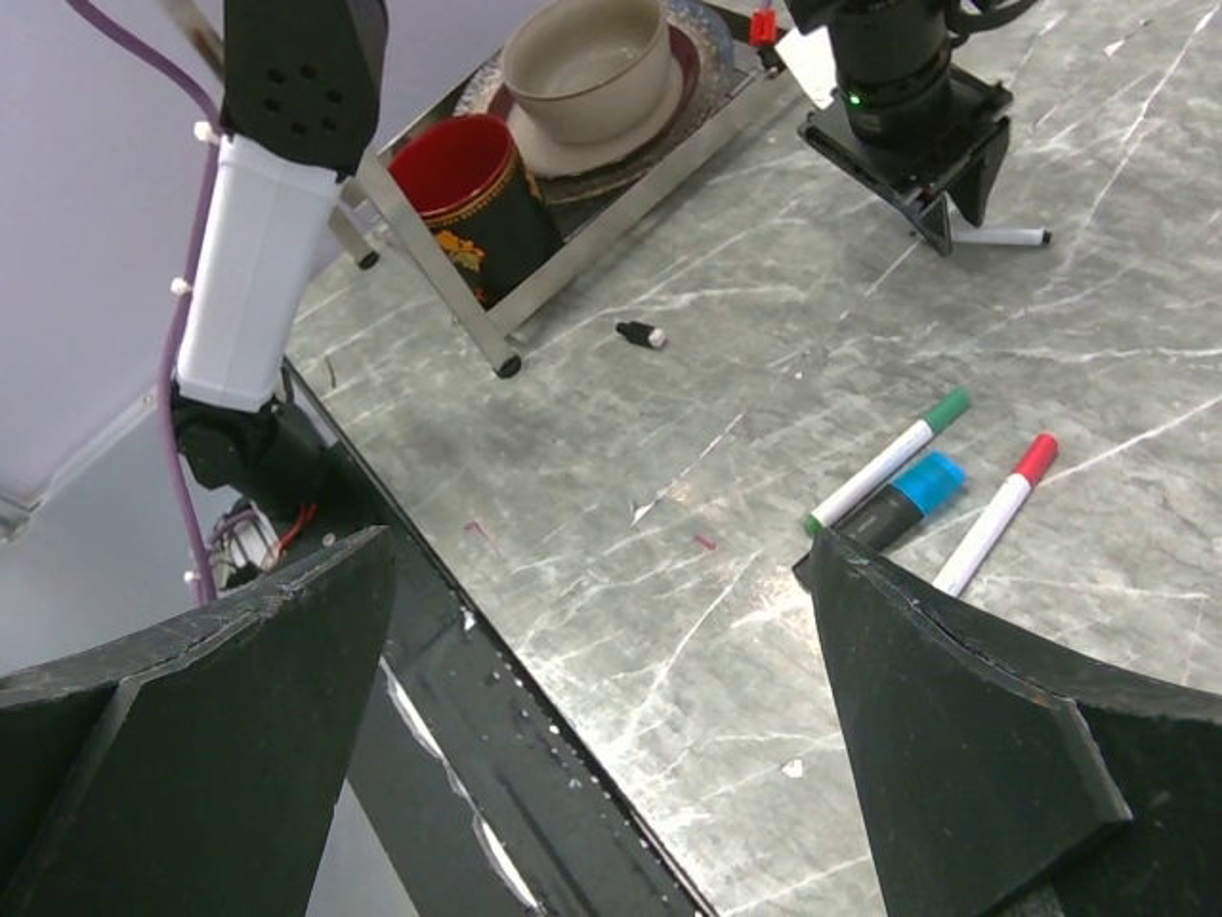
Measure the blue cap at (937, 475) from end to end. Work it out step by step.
Actual size ≈ 3.3 cm
Edges: (912, 501), (952, 460)
Size in the image = √((952 − 912)² + (501 − 460)²) = 57 px
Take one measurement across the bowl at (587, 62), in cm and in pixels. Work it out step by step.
Actual size ≈ 14.2 cm
Edges: (503, 72), (667, 72)
Size in the image = 667 − 503 = 164 px
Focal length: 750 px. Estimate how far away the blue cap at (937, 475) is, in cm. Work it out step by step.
Distance from the camera = focal length × actual size ÷ size in the image = 750 × 3.3 ÷ 57 = 43.4 cm
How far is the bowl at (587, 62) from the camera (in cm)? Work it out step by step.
Distance from the camera = focal length × actual size ÷ size in the image = 750 × 14.2 ÷ 164 = 64.9 cm
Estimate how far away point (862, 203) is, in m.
0.559
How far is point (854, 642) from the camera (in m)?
0.121
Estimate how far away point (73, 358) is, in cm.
72.1
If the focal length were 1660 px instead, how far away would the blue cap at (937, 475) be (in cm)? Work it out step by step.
Distance from the camera = focal length × actual size ÷ size in the image = 1660 × 3.3 ÷ 57 = 96.1 cm
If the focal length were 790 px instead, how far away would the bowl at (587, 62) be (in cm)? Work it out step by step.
Distance from the camera = focal length × actual size ÷ size in the image = 790 × 14.2 ÷ 164 = 68.4 cm
